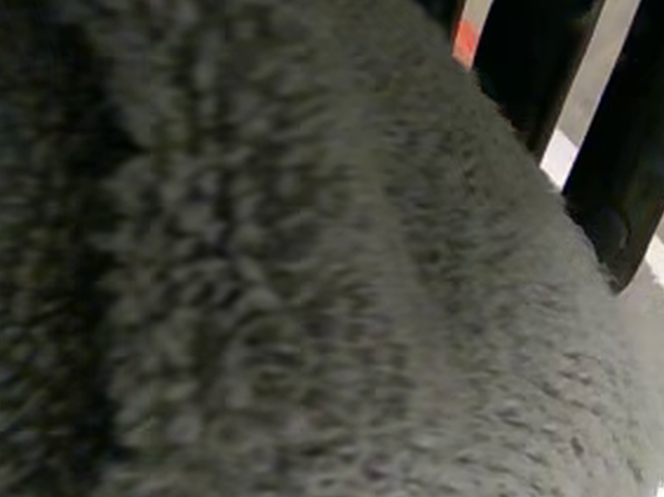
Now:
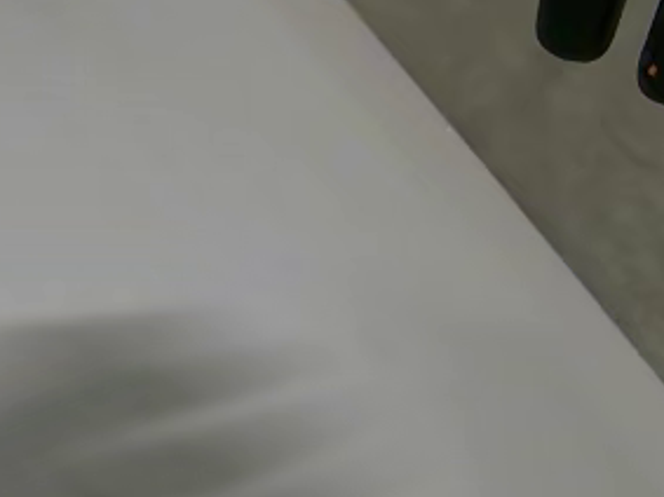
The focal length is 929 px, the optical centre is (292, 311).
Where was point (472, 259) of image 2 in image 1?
out of view
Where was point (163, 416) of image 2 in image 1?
out of view
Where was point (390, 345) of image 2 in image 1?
out of view
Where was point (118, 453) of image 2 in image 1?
out of view
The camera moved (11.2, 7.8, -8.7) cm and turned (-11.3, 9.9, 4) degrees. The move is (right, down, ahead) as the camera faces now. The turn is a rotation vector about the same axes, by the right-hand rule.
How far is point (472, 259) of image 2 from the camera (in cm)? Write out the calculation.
Same point in image 1: out of view, so can't triangulate
Estimated depth: about 52.1 cm
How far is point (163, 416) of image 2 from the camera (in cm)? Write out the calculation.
Same point in image 1: out of view, so can't triangulate
Estimated depth: about 25.2 cm
